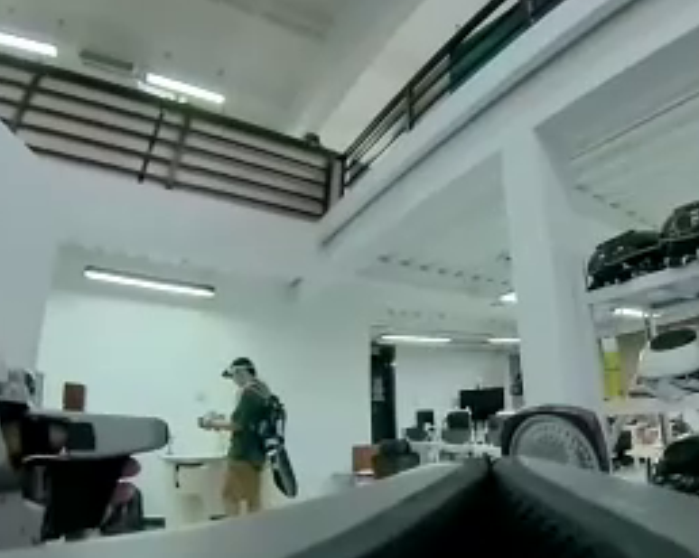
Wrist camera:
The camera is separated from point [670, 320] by one hundred fifty-four centimetres.
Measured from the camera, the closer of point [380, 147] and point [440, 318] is point [380, 147].
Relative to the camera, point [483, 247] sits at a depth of three hundred seventy-four centimetres.
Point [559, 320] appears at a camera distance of one hundred thirty-six centimetres.
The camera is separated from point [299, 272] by four hundred thirty-two centimetres.
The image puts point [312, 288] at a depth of four hundred sixty-two centimetres.
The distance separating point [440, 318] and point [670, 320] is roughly four hundred ninety-one centimetres.
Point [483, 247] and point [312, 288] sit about one hundred ninety-two centimetres from each other.
